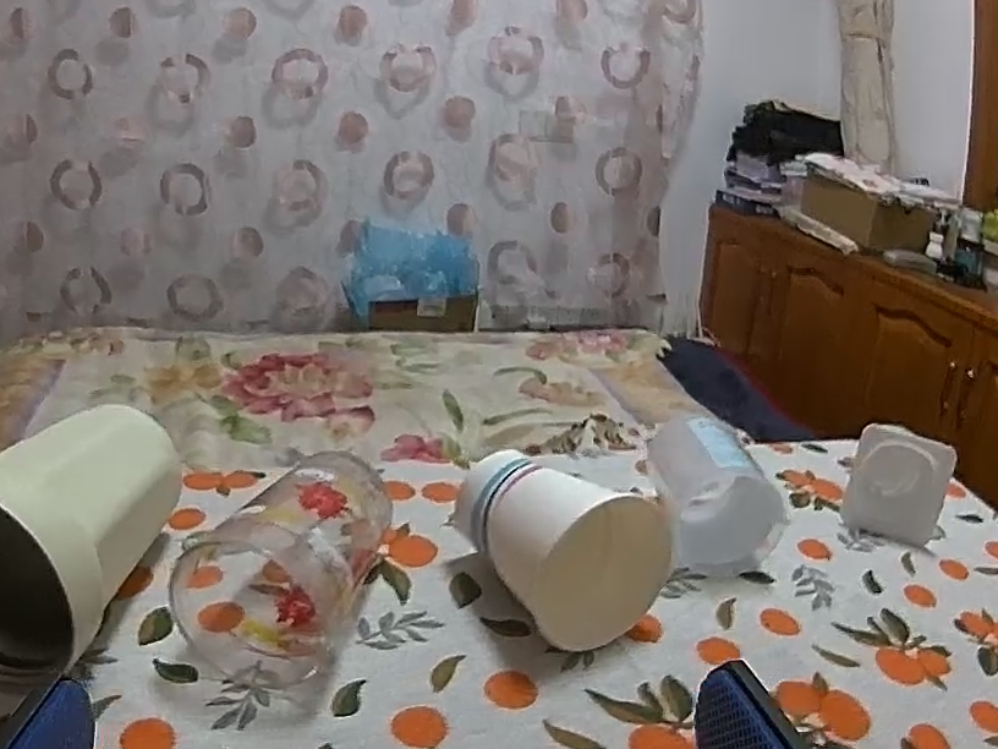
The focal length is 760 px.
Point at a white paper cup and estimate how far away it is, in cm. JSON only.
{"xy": [584, 556], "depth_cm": 28.3}
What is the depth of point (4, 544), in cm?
30.4
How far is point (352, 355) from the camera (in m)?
1.42
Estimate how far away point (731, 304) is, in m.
2.17
